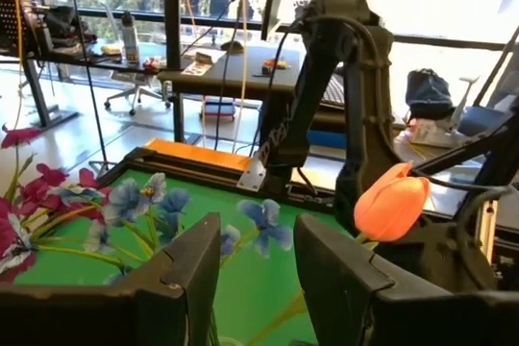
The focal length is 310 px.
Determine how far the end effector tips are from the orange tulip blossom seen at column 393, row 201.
About 10.4 centimeters.
